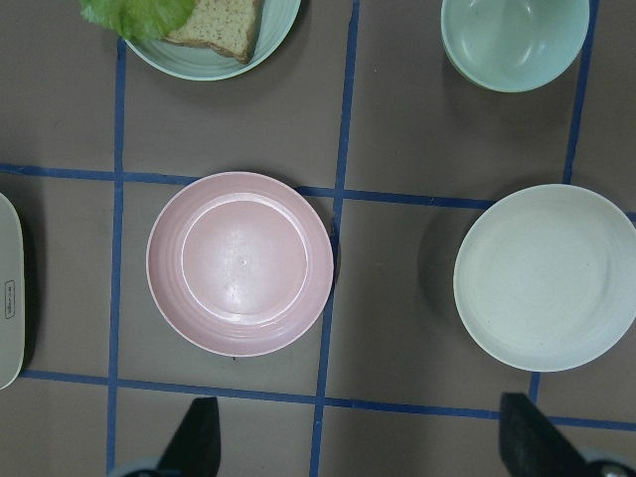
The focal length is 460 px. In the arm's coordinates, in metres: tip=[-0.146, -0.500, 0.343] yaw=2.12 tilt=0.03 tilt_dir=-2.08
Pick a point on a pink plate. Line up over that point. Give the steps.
Pink plate: at (239, 262)
Going straight down, the gripper lands at: (339, 264)
Error right in the picture: about -0.111 m
Error up in the picture: about 0.004 m
Picture right, in the arm's axes = (cos(yaw), sin(yaw)) = (cos(2.12), sin(2.12)) = (-0.522, 0.853)
Picture up, in the arm's axes = (-sin(yaw), cos(yaw)) = (-0.853, -0.522)
Move = error right * picture right + error up * picture up = -0.111 * (-0.522, 0.853) + 0.004 * (-0.853, -0.522) = (0.055, -0.097) m
Target = tip + move = (-0.146, -0.500) + (0.055, -0.097) = (-0.091, -0.597) m
Length of the move = sqrt(0.055^2 + (-0.097)^2) = 0.112 m
Already lined up (within 0.02 m)? 0.112 >= 0.02, so no
